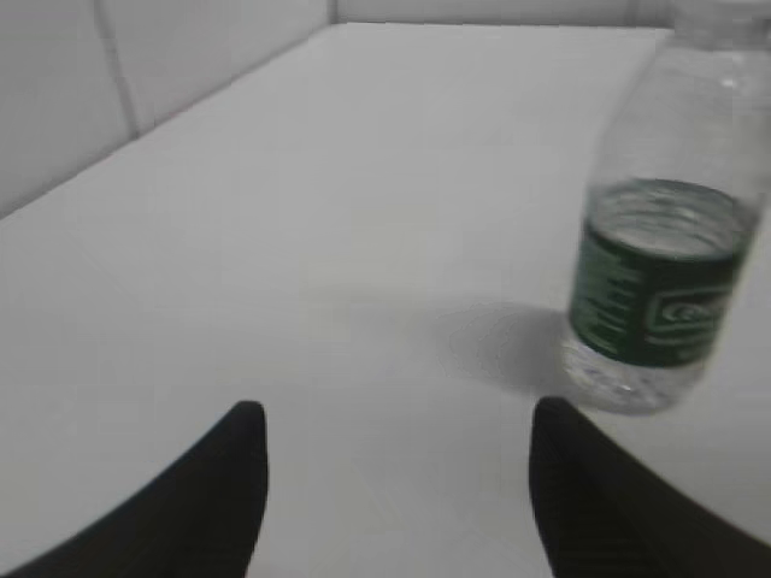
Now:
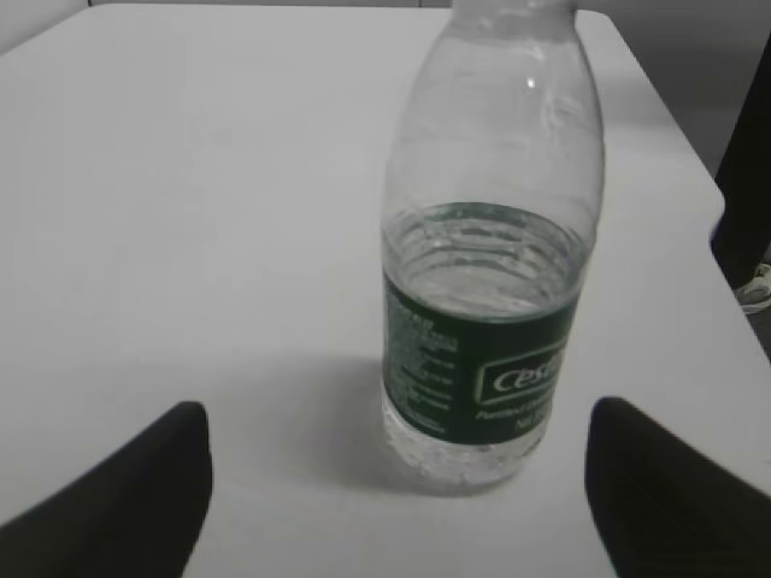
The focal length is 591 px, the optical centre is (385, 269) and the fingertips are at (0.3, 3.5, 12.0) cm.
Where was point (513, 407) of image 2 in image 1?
[677, 337]
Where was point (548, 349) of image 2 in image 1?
[716, 291]
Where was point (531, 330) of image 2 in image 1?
[705, 270]
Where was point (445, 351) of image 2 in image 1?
[628, 281]
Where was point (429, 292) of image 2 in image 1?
[622, 237]
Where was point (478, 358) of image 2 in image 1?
[656, 289]
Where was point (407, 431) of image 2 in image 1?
[583, 356]
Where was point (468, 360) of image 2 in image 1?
[646, 290]
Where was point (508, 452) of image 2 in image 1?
[668, 379]
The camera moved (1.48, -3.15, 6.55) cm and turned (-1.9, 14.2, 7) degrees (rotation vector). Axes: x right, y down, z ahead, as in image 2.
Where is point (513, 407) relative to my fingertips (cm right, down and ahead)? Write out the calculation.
Match in image 1: (677, 337)
Lens distortion: small
With the camera's turn undone = (677, 337) rotated by (1.9, -14.2, -7) degrees = (516, 288)
Shift in y = 288 - 407 = -119 px
Pixels from centre = 288 - 269 = 19 px
Depth = (focal length * move down - pixels from centre * move ahead) / shift = (591 * (-3.15) - 19 * 6.55) / (-119) = (-1861.65 - 124.45) / (-119) = -1986.1 / (-119) = 16.7 cm
Right of the camera = (x - centre x) * depth / focal length = (513 - 385) * 16.7 / 591 = 3.6 cm
Down from the camera = (y - centre y) * depth / focal length = (407 - 269) * 16.7 / 591 = 3.9 cm
From the fingertips = (right, down, depth) - fingertips = (3.6, 3.9, 16.7) - (0.3, 3.5, 12.0) = (3.3, 0.4, 4.7) cm
Is that point where the fingertips would close? no
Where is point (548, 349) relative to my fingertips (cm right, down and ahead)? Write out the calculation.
Match in image 1: (716, 291)
Lens distortion: small
With the camera's turn undone = (716, 291) rotated by (1.9, -14.2, -7) degrees = (543, 242)
Shift in y = 242 - 349 = -107 px
Pixels from centre = 242 - 269 = -27 px
Depth = (focal length * move down - pixels from centre * move ahead) / shift = (591 * (-3.15) - (-27) * 6.55) / (-107) = (-1861.65 - (-176.85)) / (-107) = -1684.8 / (-107) = 15.7 cm
Right of the camera = (x - centre x) * depth / focal length = (548 - 385) * 15.7 / 591 = 4.3 cm
Down from the camera = (y - centre y) * depth / focal length = (349 - 269) * 15.7 / 591 = 2.1 cm
From the fingertips = (right, down, depth) - fingertips = (4.3, 2.1, 15.7) - (0.3, 3.5, 12.0) = (4.0, -1.4, 3.7) cm
Is that point where the fingertips would close? no
